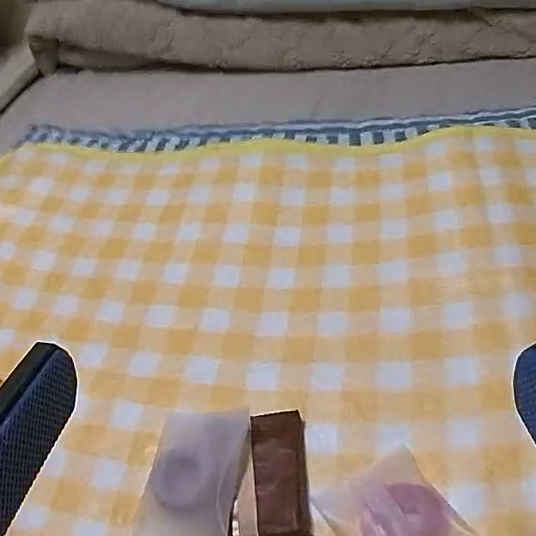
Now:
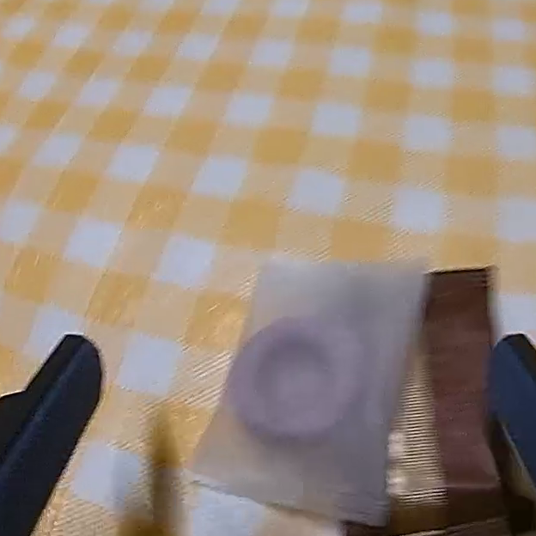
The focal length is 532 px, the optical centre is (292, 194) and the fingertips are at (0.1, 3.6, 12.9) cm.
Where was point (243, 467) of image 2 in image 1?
[158, 524]
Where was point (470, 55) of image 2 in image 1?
[310, 260]
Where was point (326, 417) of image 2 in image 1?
[197, 496]
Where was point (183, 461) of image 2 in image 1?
[127, 523]
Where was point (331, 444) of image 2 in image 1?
[202, 510]
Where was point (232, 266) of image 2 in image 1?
[152, 417]
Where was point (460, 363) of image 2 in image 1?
[274, 466]
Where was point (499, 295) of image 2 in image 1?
[310, 425]
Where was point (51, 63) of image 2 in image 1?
[33, 282]
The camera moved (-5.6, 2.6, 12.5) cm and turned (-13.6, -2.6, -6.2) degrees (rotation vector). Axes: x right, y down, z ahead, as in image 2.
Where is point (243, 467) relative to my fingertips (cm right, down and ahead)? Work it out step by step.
Same point in image 1: (158, 524)
Lens distortion: too large to triangulate
Depth by eye: about 12.8 cm
Right of the camera: about -1.3 cm
Down from the camera: about 7.3 cm
From the fingertips = (right, down, depth) - fingertips = (-1.3, 7.3, 12.8) - (0.1, 3.6, 12.9) = (-1.4, 3.7, -0.1) cm
If I closed now, would that point be between the fingertips? no
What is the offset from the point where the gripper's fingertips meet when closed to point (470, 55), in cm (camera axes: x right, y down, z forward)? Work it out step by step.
Same point in image 1: (310, 260)
Lens distortion: too large to triangulate
Depth by eye: about 23.0 cm
Right of the camera: about 8.2 cm
Down from the camera: about -6.4 cm
From the fingertips = (right, down, depth) - fingertips = (8.2, -6.4, 23.0) - (0.1, 3.6, 12.9) = (8.1, -10.0, 10.1) cm
If I closed now, would that point be between the fingertips? no
